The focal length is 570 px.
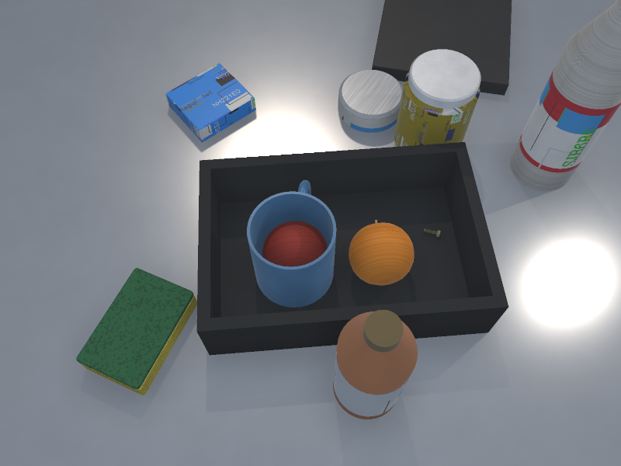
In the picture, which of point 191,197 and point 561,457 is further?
point 191,197

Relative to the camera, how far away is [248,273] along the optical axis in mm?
651

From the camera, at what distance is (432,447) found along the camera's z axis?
0.562m

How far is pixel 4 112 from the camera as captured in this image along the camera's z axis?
0.773 meters

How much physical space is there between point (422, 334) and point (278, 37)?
485mm

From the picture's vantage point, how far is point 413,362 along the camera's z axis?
47.6cm

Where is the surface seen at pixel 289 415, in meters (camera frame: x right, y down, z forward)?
(-0.022, 0.184, 0.578)

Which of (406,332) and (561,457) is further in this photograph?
(561,457)

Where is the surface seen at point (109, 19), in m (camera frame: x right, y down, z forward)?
(-0.301, -0.320, 0.859)

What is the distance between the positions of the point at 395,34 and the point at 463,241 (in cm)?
33.8

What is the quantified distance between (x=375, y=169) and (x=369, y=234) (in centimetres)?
9.8

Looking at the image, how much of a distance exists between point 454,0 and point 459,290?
1.496 ft

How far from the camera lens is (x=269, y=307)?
632mm

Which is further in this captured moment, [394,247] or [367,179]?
[367,179]

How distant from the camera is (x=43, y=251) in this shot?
2.199 ft

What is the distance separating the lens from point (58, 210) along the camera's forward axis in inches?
27.44

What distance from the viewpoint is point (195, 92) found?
75.4cm
